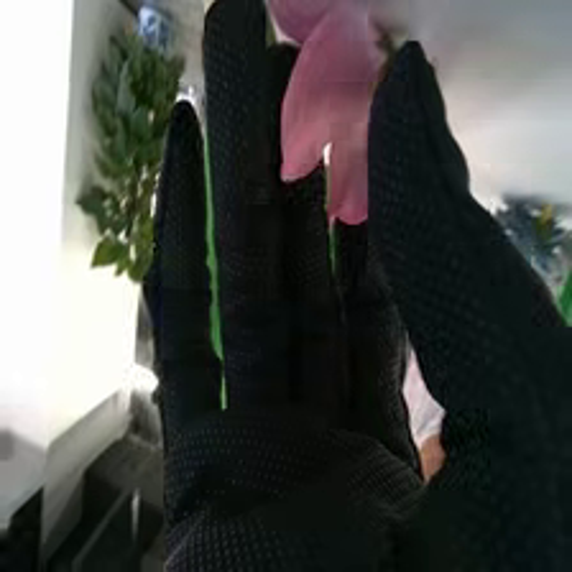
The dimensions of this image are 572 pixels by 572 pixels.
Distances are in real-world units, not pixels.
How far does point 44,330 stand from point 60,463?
71.7cm

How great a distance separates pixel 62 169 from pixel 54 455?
135.0cm

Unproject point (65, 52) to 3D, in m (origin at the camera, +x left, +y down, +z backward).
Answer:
(1.586, -0.923, -2.021)

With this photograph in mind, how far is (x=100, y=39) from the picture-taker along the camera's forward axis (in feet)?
7.411

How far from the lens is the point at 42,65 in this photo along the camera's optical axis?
6.595 ft

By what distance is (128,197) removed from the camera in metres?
2.482

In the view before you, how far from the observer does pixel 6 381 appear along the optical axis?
2231 mm

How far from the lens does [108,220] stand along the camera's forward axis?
242.5cm

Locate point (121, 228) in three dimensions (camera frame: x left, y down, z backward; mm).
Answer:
(1463, -273, -2496)

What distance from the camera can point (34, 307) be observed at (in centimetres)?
218.1

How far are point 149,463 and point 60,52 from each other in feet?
7.186

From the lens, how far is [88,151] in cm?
228.4

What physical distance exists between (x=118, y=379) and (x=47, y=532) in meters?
0.912

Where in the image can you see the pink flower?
(320, 116)

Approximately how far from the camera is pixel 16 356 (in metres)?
2.213
